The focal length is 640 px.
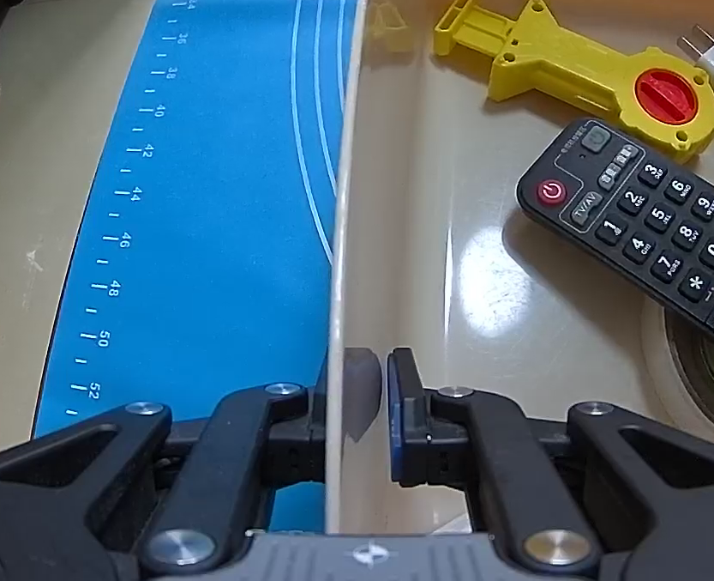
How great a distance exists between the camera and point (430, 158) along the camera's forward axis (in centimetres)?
23.3

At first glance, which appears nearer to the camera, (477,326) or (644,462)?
(644,462)

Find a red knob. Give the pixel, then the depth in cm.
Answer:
(667, 97), 21.6 cm

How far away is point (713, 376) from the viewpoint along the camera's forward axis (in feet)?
0.618

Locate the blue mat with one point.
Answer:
(235, 8)

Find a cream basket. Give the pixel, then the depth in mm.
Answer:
(372, 8), 132 mm

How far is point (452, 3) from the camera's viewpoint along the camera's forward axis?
0.792 ft

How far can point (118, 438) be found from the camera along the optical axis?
81 mm

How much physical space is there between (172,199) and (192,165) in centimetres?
1.6

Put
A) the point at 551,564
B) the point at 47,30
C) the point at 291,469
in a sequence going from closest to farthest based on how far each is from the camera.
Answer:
1. the point at 551,564
2. the point at 291,469
3. the point at 47,30

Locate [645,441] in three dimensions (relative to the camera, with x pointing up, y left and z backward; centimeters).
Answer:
(-2.2, -4.0, -8.1)

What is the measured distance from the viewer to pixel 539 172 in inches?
8.36

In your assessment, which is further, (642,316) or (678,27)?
(678,27)

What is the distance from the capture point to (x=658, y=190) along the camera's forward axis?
0.199 m

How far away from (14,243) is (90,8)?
0.411 m

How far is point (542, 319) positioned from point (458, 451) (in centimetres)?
12.6

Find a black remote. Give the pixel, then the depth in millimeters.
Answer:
(698, 248), 187 millimeters

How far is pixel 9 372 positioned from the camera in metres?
0.698

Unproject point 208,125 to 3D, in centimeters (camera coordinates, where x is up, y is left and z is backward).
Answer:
(6.6, 6.1, -25.1)

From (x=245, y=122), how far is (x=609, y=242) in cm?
14.8

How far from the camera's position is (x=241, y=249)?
0.765 feet
